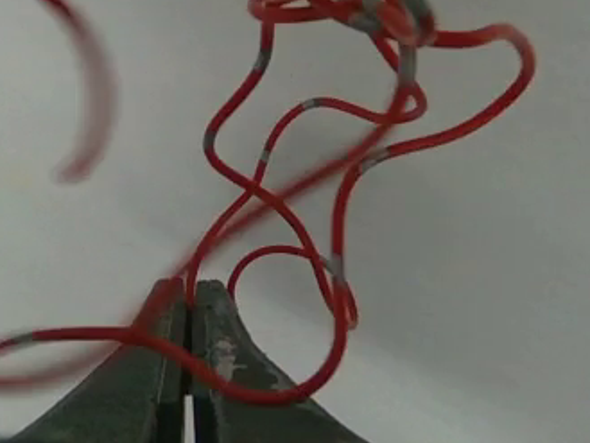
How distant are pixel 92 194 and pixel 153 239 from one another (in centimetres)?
1.8

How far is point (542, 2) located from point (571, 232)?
4.2 cm

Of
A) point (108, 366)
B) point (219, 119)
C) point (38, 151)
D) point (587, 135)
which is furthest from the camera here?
point (38, 151)

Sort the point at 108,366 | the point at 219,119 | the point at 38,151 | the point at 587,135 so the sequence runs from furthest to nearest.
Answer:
the point at 38,151
the point at 219,119
the point at 587,135
the point at 108,366

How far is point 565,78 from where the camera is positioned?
5.27 inches

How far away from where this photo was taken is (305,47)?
146 mm

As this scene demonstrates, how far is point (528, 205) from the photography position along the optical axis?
14.7cm

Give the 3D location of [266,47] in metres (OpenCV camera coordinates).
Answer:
(-0.006, -0.034, 0.149)

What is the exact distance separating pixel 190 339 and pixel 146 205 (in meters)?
0.076

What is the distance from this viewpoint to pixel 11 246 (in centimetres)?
19.9

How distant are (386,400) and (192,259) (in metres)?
0.054

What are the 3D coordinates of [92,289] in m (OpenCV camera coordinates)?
(-0.053, 0.017, 0.196)

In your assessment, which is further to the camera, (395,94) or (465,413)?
(465,413)

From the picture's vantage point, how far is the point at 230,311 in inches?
4.75

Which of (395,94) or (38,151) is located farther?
(38,151)

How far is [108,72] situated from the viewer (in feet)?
0.537

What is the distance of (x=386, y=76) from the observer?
144mm

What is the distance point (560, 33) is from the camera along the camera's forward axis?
13.1cm

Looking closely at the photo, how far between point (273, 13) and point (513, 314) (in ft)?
0.245

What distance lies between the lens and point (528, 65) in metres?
0.135

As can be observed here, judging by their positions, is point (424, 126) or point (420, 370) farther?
point (420, 370)

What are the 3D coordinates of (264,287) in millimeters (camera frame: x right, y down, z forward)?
(-8, 15, 176)

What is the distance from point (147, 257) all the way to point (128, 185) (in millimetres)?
19
